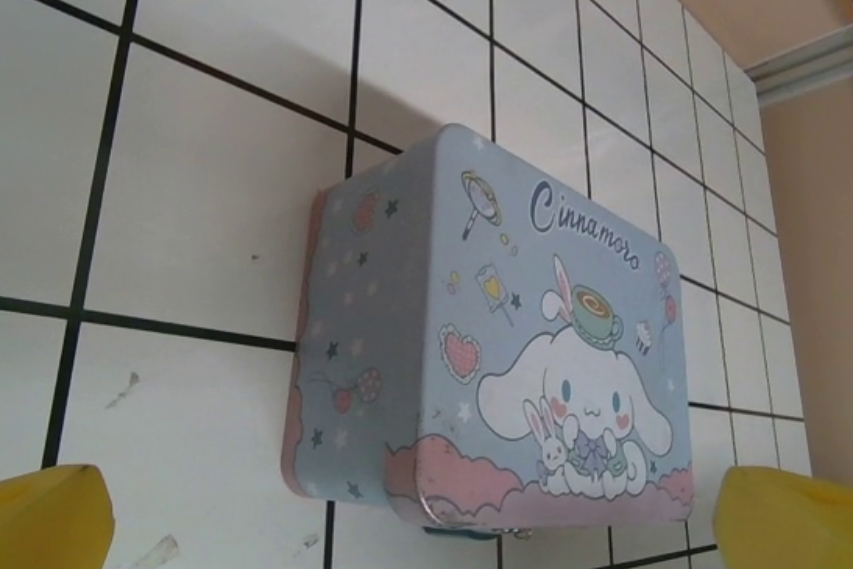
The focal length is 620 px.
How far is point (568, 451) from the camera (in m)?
0.217
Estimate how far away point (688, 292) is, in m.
0.492
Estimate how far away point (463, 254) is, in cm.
19.9
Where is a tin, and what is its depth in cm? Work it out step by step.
Position in the image: (532, 329)
Opposite edges: (481, 532), (522, 160)
Size in pixels = sqrt((522 - 481)^2 + (532 - 160)^2) = 374 px
Actual size ≈ 12.8 cm
Distance from the camera = focal length * actual size / size in pixels = 620 * 12.8 / 374 = 21.2 cm
